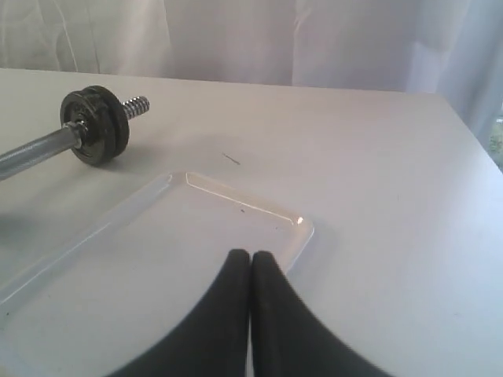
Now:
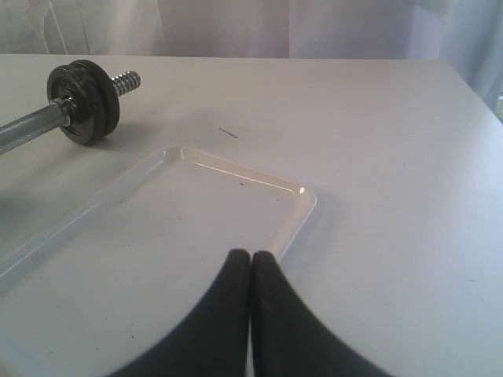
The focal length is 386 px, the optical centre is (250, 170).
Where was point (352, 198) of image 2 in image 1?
[348, 230]
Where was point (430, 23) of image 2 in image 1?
[428, 59]
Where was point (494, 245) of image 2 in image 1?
[480, 283]
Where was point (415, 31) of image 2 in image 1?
[414, 65]
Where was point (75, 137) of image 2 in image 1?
[85, 158]
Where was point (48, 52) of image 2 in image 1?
[59, 68]
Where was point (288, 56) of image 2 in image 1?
[291, 83]
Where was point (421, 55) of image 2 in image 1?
[419, 88]
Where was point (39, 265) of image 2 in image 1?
[48, 285]
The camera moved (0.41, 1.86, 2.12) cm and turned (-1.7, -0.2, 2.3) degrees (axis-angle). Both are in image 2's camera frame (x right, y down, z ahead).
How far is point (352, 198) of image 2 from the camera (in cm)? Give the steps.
Match in image 1: (348, 230)
Lens distortion: small
With the camera's turn undone = (348, 230) rotated by (1.7, 0.2, -2.3) degrees = (351, 214)
Shift in y = 214 - 198 = 16 px
Pixels from centre = 214 - 170 = 44 px
Depth = (focal length * move down - pixels from centre * move ahead) / shift = (386 * 1.86 - 44 * 2.12) / 16 = (717.96 - 93.28) / 16 = 624.68 / 16 = 39.0 cm
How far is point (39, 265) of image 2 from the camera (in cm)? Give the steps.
Match in image 1: (48, 285)
Lens distortion: small
With the camera's turn undone = (48, 285) rotated by (1.7, 0.2, -2.3) degrees = (56, 280)
Shift in x = 56 - 39 = 17 px
Pixels from centre = 56 - 250 = -194 px
Depth = (focal length * move right - pixels from centre * move ahead) / shift = (386 * 0.41 - (-194) * 2.12) / 17 = (158.26 - (-411.28)) / 17 = 569.54 / 17 = 33.5 cm
